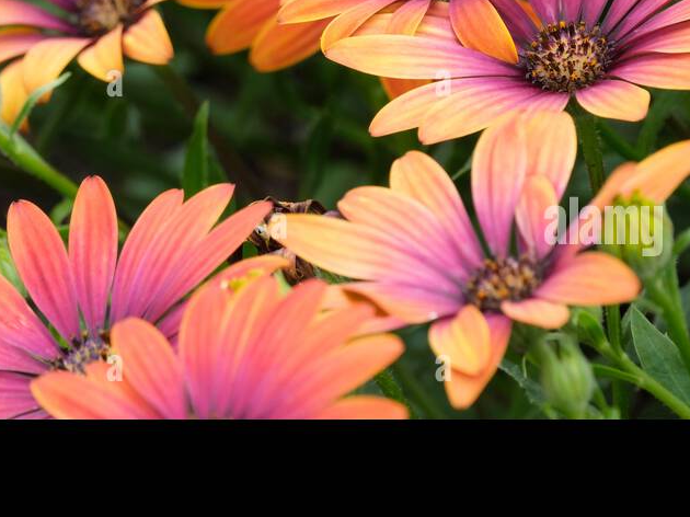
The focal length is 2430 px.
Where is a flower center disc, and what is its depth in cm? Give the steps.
Position in the image: (566, 57)
Edges: (522, 65), (609, 50)
Size in pixels = √((609 - 522)² + (65 - 50)²) = 88 px
True size ≈ 1.2 cm
Depth = focal length × true size / size in pixels = 2430 × 1.2 / 88 = 33.1 cm
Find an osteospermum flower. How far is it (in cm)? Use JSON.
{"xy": [571, 14], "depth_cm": 35.1}
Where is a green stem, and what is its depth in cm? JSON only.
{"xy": [682, 337], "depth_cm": 32.7}
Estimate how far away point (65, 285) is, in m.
0.335
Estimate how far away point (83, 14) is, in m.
0.394
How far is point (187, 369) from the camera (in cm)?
31.0
